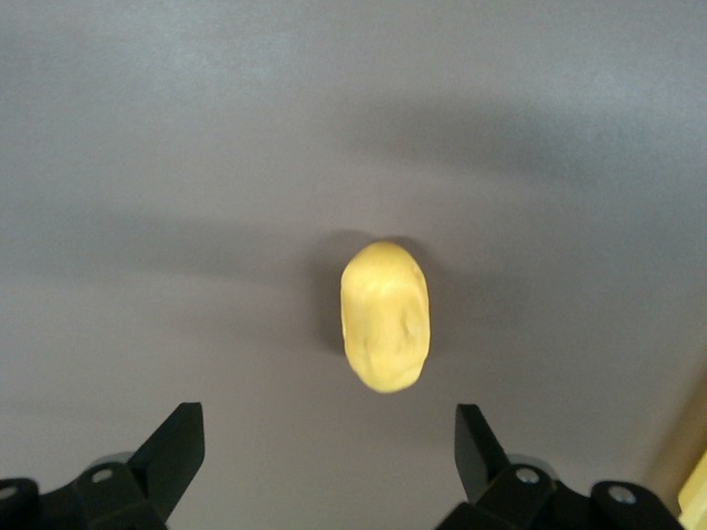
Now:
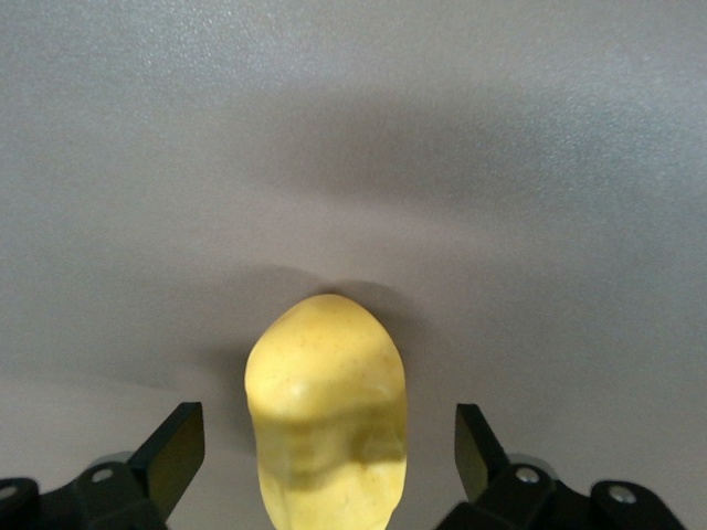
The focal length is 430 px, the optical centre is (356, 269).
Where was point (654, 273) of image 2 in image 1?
[573, 227]
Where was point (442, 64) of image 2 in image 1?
[445, 122]
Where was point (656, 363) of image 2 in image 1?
[582, 282]
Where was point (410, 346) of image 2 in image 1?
[435, 279]
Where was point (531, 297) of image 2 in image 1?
[503, 245]
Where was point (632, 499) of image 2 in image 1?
on the gripper
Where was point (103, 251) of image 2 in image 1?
[258, 233]
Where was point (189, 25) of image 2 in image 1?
[312, 110]
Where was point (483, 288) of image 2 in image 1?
[475, 242]
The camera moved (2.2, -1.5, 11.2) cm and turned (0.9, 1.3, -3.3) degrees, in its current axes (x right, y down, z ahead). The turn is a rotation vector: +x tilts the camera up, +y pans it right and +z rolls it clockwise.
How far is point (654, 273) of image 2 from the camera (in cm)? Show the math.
In image 1: (573, 227)
Lens distortion: small
Without the rotation = (573, 227) rotated by (-0.9, -1.3, 3.3) degrees = (562, 246)
Disparity in x = 562 - 654 = -92 px
Pixels from centre = 562 - 356 = 206 px
Depth = (focal length * move right - pixels from centre * move ahead) / disparity = (430 * 2.2 - 206 * 11.2) / (-92) = (946 - 2307.2) / (-92) = -1361.2 / (-92) = 14.8 cm
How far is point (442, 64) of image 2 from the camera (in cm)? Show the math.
In image 1: (445, 122)
Lens distortion: small
Without the rotation = (445, 122) rotated by (-0.9, -1.3, 3.3) degrees = (442, 135)
Disparity in y = 135 - 64 = 71 px
Pixels from centre = 135 - 269 = -134 px
Depth = (focal length * move down - pixels from centre * move ahead) / disparity = (430 * (-1.5) - (-134) * 11.2) / 71 = (-645 - (-1500.8)) / 71 = 855.8 / 71 = 12.1 cm
